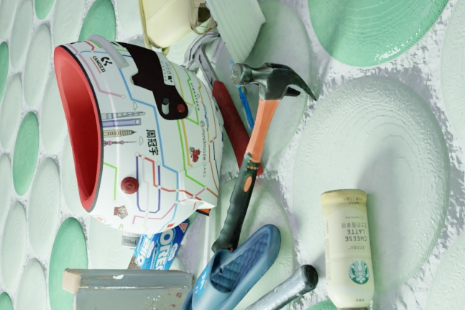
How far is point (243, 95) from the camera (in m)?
1.019
